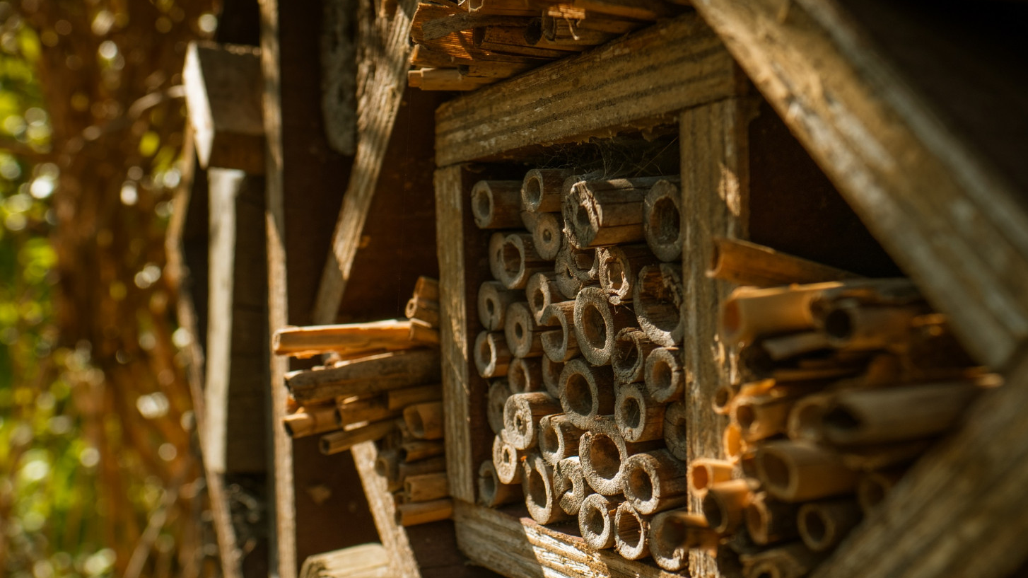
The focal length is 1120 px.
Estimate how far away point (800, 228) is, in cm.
41.1
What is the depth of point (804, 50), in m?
0.330
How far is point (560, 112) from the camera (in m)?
0.478
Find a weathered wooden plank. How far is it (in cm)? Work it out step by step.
Position in the image: (701, 223)
Opposite edges: (696, 504), (719, 101)
Apparent span = sqrt((719 - 696)^2 + (504 - 101)^2) = 404 px
Real span ≈ 14.9 cm
Distance from the camera = focal length * real span / apparent span = 1120 * 14.9 / 404 = 41.3 cm
